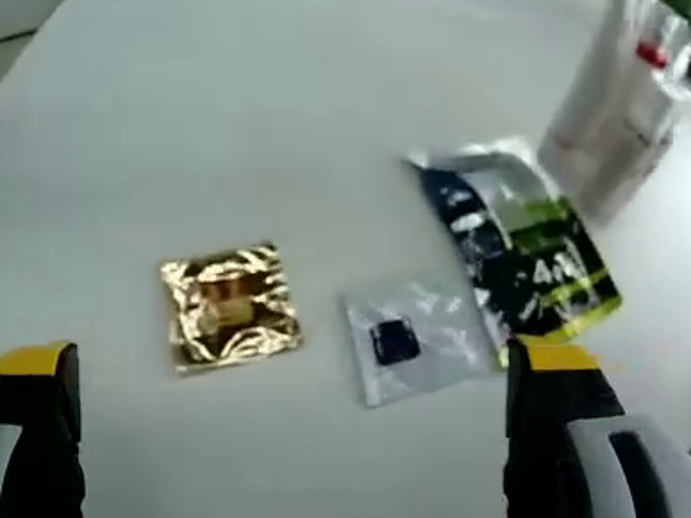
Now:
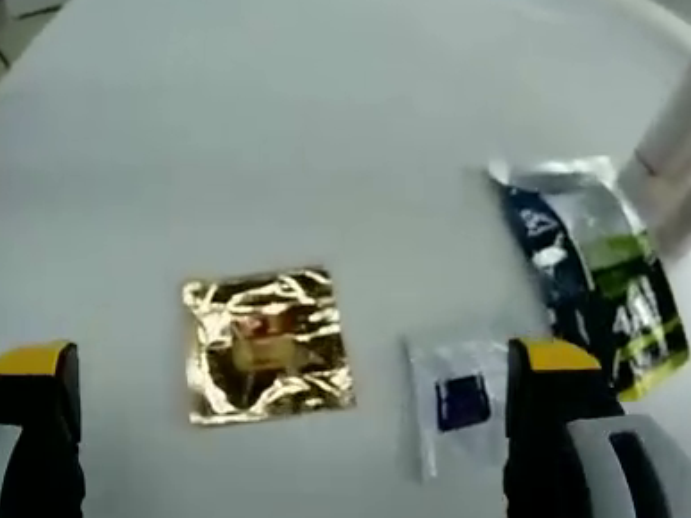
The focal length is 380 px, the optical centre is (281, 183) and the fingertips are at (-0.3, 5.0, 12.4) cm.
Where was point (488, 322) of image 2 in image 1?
[413, 277]
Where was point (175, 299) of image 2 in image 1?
[155, 277]
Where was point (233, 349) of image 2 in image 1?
[204, 310]
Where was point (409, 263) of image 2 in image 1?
[342, 235]
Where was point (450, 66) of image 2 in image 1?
[379, 71]
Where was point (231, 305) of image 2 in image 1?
[200, 277]
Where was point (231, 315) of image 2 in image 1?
[200, 285]
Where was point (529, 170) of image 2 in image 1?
[447, 153]
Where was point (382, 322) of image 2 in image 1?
[323, 282]
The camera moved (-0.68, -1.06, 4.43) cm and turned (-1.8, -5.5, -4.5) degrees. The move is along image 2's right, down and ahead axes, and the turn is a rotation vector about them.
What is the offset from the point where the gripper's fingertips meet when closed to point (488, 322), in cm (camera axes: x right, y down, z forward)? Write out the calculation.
In image 1: (413, 277)
Lens distortion: too large to triangulate
Depth by eye ≈ 14.3 cm
Right of the camera ≈ 9.2 cm
Down from the camera ≈ 6.2 cm
Offset = (right, down, depth) − fingertips = (9.2, 6.2, 14.3) − (-0.3, 5.0, 12.4) = (9.5, 1.2, 1.9) cm
Between the fingers? no
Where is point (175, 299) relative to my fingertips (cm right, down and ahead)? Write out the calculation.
In image 1: (155, 277)
Lens distortion: small
Corrected for the turn = (155, 277) rotated by (1.8, 5.5, 4.5) degrees = (189, 254)
Parallax in y = 254 − 299 = -45 px
Pixels from centre = 254 − 183 = 71 px
Depth = (focal length × move down − pixels from centre × move ahead) / parallax = (380 × (-1.06) − 71 × 4.43) / (-45) = (-402.8 − 314.53) / (-45) = -717.33 / (-45) = 15.9 cm
Right of the camera ≈ -4.7 cm
Down from the camera ≈ 5.2 cm
Offset = (right, down, depth) − fingertips = (-4.7, 5.2, 15.9) − (-0.3, 5.0, 12.4) = (-4.4, 0.2, 3.5) cm
Between the fingers? no
